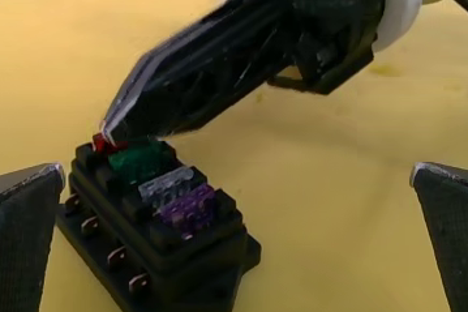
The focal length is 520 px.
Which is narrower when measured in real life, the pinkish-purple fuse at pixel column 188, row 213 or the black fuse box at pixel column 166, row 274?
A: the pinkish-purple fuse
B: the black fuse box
A
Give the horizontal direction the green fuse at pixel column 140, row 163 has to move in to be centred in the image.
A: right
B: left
A
